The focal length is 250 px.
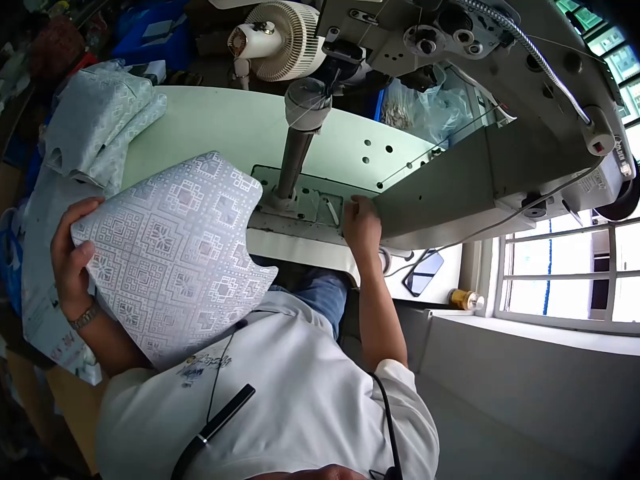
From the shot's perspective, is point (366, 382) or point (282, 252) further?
point (282, 252)

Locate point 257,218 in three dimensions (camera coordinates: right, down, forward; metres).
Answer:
(-0.168, -0.058, 0.643)

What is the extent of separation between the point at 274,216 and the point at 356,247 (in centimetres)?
26.3

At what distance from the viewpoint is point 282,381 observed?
9.96 inches

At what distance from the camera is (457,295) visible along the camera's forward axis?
712 millimetres

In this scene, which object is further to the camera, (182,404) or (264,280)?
(264,280)

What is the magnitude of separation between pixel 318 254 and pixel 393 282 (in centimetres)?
24.6

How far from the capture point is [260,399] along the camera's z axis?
0.708 ft

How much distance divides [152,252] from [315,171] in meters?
0.529

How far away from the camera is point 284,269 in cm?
129.0

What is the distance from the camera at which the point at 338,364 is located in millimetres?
308

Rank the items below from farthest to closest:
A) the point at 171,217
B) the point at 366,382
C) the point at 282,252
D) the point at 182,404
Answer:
the point at 282,252
the point at 366,382
the point at 171,217
the point at 182,404

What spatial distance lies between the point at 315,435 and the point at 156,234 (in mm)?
284

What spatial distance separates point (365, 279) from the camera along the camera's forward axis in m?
0.473

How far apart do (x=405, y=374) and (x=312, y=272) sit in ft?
1.426

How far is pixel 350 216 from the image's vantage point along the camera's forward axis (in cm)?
52.1

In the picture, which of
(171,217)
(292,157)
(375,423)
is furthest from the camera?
(292,157)

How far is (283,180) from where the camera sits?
49.1 centimetres

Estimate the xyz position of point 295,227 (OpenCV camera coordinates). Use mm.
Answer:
(-66, -33, 668)

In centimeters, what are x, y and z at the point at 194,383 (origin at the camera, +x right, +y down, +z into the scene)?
(-14.2, 16.4, 21.9)

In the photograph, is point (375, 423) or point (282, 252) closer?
point (375, 423)

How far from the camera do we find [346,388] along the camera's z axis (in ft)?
0.850

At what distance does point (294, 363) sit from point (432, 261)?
2.037 ft
